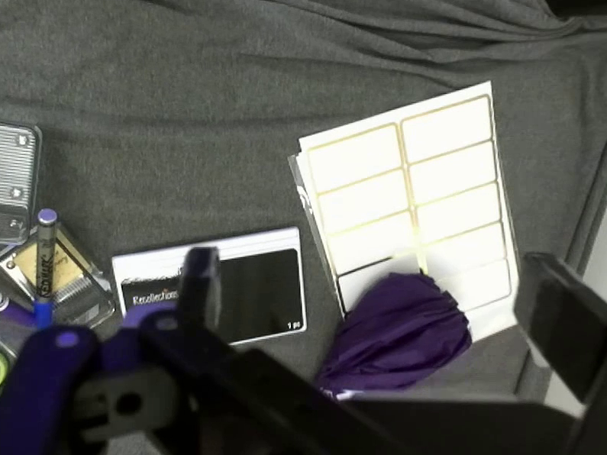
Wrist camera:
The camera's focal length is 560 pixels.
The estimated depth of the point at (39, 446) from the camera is 8 centimetres.
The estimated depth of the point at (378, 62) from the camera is 57 centimetres.
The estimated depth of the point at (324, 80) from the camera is 57 centimetres.
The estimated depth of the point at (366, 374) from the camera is 62 centimetres.
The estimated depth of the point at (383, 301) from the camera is 63 centimetres.
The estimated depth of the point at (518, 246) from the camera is 70 centimetres.
